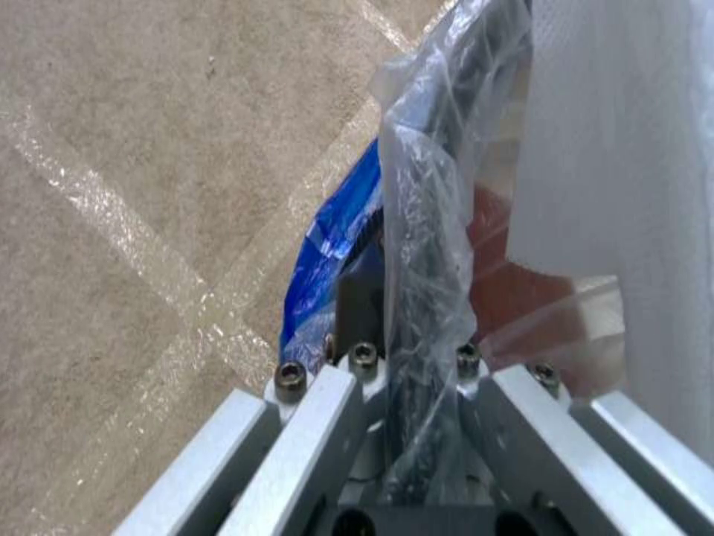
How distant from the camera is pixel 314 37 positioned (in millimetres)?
639

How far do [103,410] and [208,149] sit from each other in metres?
0.271

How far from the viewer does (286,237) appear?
0.478 meters

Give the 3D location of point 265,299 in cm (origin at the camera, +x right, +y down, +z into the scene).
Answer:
(-11.1, 3.0, 43.8)

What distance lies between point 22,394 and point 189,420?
0.150 metres

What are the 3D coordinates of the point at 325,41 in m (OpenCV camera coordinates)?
(-0.059, -0.298, 0.642)

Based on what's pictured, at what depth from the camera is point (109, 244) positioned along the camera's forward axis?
41.1 centimetres

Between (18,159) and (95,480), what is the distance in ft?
0.978

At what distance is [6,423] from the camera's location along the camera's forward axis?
12.91 inches

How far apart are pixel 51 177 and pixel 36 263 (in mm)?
86

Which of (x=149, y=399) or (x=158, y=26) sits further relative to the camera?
(x=158, y=26)

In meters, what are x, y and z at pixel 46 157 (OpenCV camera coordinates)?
(-0.371, -0.097, 0.428)

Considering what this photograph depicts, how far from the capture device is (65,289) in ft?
1.251

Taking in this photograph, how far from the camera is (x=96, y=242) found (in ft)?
1.338

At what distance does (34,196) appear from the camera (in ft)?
1.336

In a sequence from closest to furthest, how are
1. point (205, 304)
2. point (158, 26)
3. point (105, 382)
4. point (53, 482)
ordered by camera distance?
point (53, 482) < point (105, 382) < point (205, 304) < point (158, 26)

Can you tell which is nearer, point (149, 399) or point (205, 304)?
point (149, 399)

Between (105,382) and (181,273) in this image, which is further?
(181,273)

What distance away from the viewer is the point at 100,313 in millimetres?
383

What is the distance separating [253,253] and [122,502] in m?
0.232

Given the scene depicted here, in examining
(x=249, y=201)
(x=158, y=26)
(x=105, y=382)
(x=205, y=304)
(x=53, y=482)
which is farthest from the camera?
(x=158, y=26)

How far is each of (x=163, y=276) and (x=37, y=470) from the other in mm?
171

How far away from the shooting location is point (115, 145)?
45.8 centimetres
